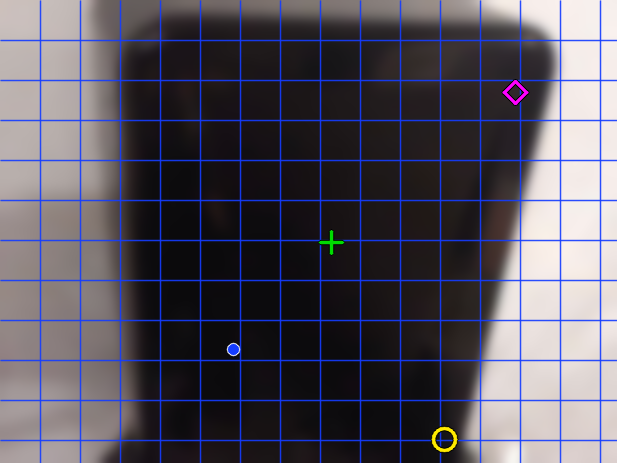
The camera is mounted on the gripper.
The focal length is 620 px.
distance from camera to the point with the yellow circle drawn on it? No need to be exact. 4 in
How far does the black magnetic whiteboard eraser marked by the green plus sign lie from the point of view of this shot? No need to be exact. 3 in
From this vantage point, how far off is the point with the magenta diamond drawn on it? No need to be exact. 3 in
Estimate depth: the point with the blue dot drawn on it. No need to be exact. 3 in
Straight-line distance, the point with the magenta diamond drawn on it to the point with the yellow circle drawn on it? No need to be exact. 2 in
